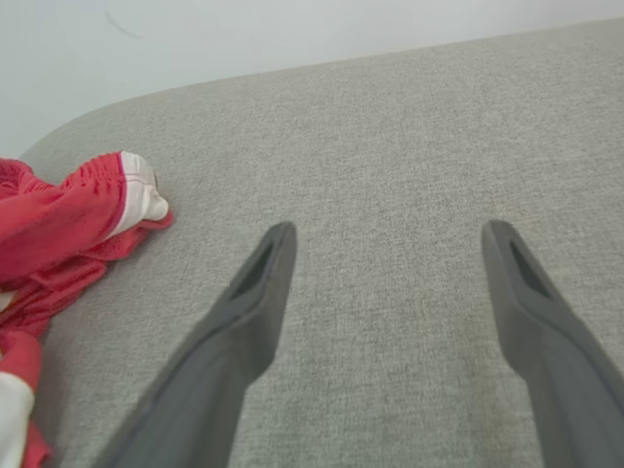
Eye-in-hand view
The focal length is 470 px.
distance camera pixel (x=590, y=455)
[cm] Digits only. 5.7
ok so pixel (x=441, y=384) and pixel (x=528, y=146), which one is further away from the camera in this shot pixel (x=528, y=146)
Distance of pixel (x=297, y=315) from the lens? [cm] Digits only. 17.4
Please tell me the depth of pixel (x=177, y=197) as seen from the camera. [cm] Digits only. 25.6
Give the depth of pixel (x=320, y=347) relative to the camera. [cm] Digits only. 16.3
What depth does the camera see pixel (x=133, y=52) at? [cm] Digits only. 53.4
